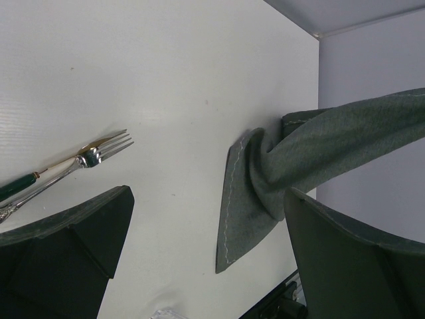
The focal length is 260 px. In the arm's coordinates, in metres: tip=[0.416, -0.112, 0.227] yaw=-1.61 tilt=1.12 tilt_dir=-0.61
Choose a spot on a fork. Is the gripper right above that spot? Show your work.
Fork: pixel (100, 154)
Where the gripper would land: (67, 170)
Error right in the image ≈ 0.037 m
Error up in the image ≈ 0.018 m
Image right, in the arm's axes = (cos(yaw), sin(yaw)) = (cos(-1.61), sin(-1.61)) = (-0.039, -0.999)
Image up, in the arm's axes = (-sin(yaw), cos(yaw)) = (0.999, -0.039)
Move = error right * image right + error up * image up = 0.037 * (-0.039, -0.999) + 0.018 * (0.999, -0.039) = (0.017, -0.038) m
New position = tip + move = (0.416, -0.112) + (0.017, -0.038) = (0.433, -0.150) m
Length of the move = sqrt(0.017^2 + (-0.038)^2) = 0.042 m
Lined up (within 0.02 m)? 0.042 >= 0.02, so no
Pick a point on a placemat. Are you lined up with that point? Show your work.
Placemat: pixel (252, 192)
Where the gripper would land: (67, 170)
Error right in the image ≈ 0.367 m
Error up in the image ≈ -0.065 m
Image right, in the arm's axes = (cos(yaw), sin(yaw)) = (cos(-1.61), sin(-1.61)) = (-0.039, -0.999)
Image up, in the arm's axes = (-sin(yaw), cos(yaw)) = (0.999, -0.039)
Move = error right * image right + error up * image up = 0.367 * (-0.039, -0.999) + (-0.065) * (0.999, -0.039) = (-0.079, -0.364) m
New position = tip + move = (0.416, -0.112) + (-0.079, -0.364) = (0.337, -0.476) m
Length of the move = sqrt((-0.079)^2 + (-0.364)^2) = 0.372 m
Lined up (within 0.02 m)? 0.372 >= 0.02, so no
